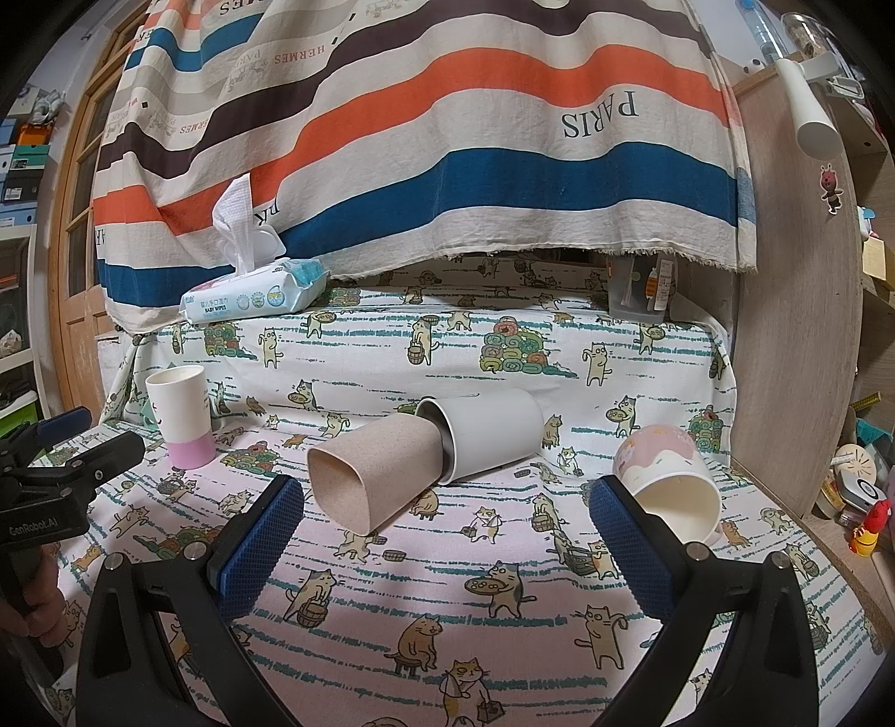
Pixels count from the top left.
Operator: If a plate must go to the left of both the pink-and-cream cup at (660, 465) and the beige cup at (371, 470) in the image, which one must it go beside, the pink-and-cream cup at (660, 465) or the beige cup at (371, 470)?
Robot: the beige cup
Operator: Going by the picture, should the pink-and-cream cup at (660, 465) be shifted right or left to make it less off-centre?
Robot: left
